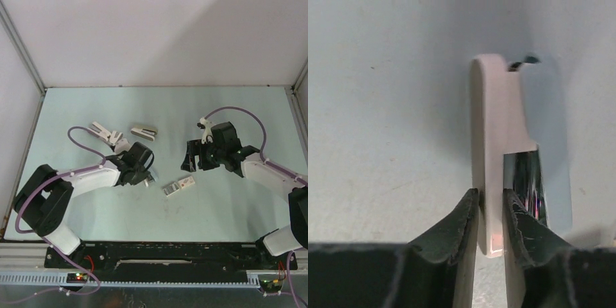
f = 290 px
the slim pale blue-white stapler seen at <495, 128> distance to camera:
129 mm
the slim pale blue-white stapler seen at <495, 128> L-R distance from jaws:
right by 3 mm
